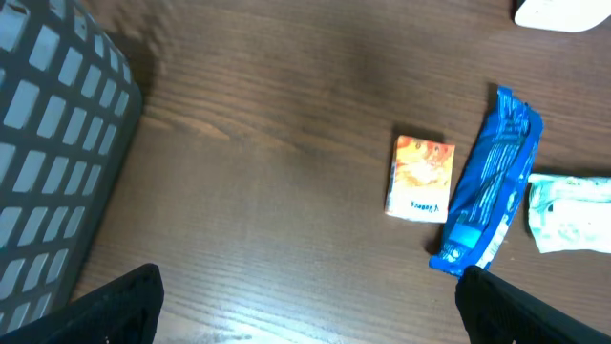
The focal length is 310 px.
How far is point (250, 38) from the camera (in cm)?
34.2
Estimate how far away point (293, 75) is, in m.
0.335
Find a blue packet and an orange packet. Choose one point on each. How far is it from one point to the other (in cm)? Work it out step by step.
Blue packet: at (491, 187), depth ≈ 28.5 cm
Orange packet: at (421, 172), depth ≈ 28.6 cm
Offset across the image ≈ 6.6 cm
Depth offset = 28.6 - 28.5 = 0.1 cm
Straight-line distance = √(offset across the image² + depth offset²) = √(6.6² + 0.1²) = 6.6 cm
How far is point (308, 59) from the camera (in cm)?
33.8
